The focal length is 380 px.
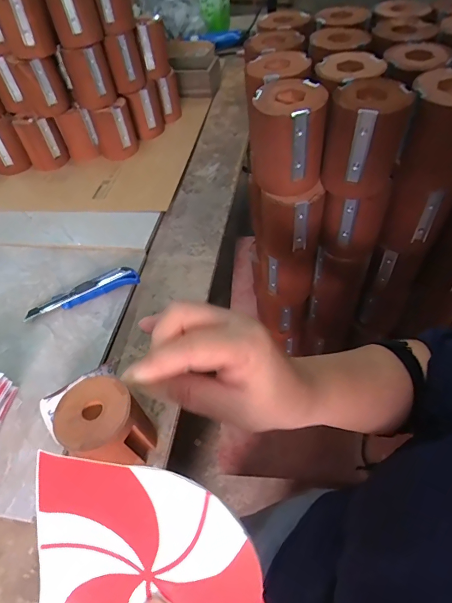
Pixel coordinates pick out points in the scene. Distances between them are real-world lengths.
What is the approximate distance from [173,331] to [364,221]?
33.0cm

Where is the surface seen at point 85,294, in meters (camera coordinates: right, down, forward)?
(-0.209, -0.011, 0.568)

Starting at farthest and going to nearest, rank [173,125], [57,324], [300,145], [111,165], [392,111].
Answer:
[173,125] → [111,165] → [57,324] → [300,145] → [392,111]

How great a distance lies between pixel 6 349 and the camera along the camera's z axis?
1.735ft

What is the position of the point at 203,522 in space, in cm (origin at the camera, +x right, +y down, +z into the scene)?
(-0.9, 9.2, 16.0)

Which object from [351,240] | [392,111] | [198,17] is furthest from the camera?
[198,17]

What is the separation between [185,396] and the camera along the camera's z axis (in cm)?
22.0

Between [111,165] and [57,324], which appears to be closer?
[57,324]

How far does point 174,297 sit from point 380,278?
1.021ft

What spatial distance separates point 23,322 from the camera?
1.823 feet

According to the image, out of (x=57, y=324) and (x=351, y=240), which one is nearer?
(x=351, y=240)

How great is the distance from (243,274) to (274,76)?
1.652ft

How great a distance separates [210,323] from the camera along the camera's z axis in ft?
0.71

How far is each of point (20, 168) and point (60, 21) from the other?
29.2cm

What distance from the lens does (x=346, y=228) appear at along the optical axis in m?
0.49

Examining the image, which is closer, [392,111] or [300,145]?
[392,111]

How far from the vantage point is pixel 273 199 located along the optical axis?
0.46 m

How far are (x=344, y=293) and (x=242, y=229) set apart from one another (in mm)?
513

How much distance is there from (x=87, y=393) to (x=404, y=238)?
0.46 m

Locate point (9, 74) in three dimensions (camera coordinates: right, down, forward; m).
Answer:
(-0.414, -0.435, 0.732)

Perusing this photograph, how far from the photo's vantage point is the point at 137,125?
2.740 ft

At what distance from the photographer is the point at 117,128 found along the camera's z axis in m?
0.79

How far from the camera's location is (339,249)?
505mm
